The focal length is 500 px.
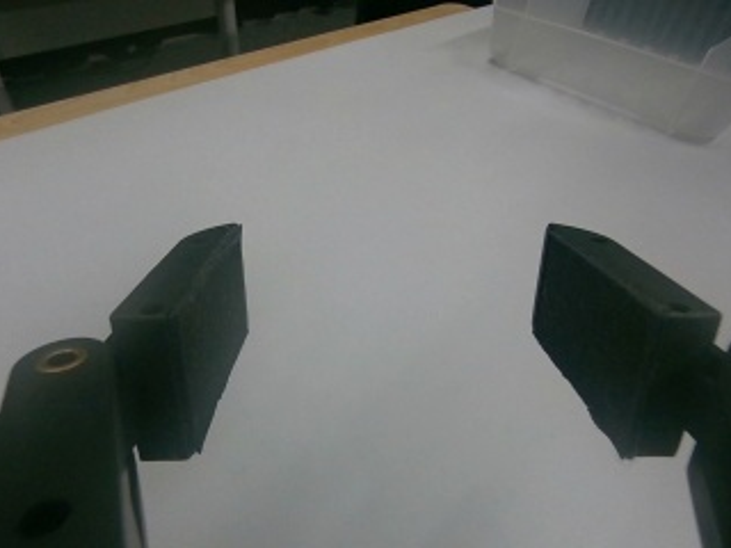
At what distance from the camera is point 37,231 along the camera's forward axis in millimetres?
257

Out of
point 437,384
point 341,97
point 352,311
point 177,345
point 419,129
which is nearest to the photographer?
point 177,345

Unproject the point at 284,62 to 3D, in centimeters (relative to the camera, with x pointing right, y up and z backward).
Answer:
(-7.3, 18.9, -44.2)

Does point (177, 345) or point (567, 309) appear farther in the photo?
point (567, 309)

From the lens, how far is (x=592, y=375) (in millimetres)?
88

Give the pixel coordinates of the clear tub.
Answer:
(656, 69)

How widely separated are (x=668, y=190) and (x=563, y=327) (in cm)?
30.3

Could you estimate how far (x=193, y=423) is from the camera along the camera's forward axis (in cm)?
7.7

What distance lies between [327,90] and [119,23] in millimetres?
1462

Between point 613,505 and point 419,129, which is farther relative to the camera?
point 419,129

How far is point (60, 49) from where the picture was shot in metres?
1.44

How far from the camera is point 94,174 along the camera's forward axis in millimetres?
297

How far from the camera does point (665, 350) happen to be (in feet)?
0.24

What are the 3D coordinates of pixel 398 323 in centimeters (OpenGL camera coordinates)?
(1.5, -2.3, -23.4)

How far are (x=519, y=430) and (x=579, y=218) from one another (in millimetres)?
163

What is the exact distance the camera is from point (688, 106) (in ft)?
1.24

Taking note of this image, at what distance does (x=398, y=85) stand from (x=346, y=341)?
28.2cm

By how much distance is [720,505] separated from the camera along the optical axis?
0.06 m
